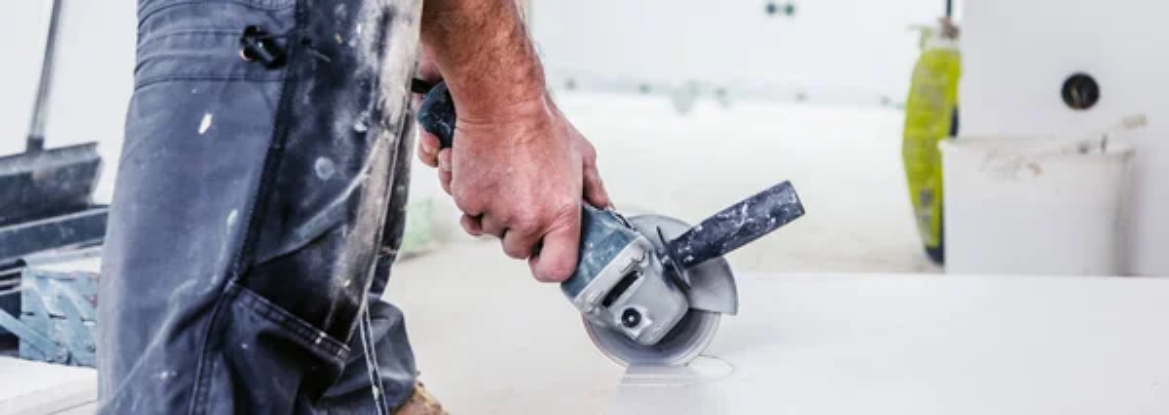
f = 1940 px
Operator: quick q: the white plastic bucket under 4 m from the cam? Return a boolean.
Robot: true
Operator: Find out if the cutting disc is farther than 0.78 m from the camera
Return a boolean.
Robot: true
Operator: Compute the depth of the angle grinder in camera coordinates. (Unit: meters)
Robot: 1.59
